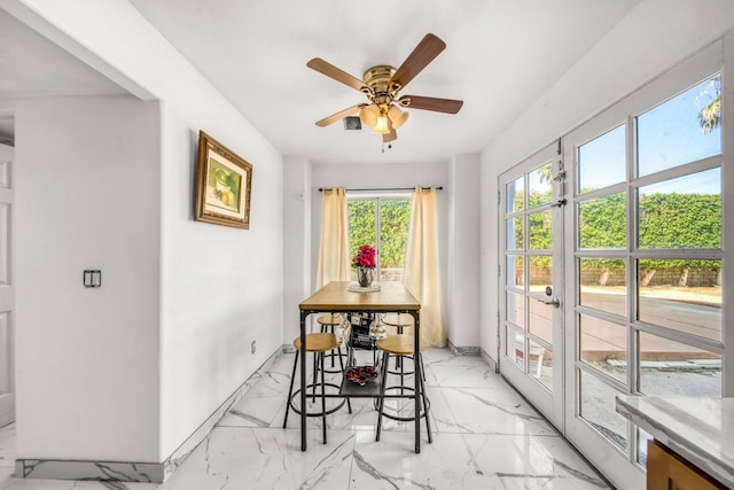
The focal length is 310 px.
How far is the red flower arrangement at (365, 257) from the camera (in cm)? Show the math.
Opposite edges: (365, 243), (365, 268)
True span ≈ 20.2 cm
Span in pixels = 268 - 243 = 25 px
Distance from the camera = focal length * true span / span in pixels = 310 * 20.2 / 25 = 250.5 cm
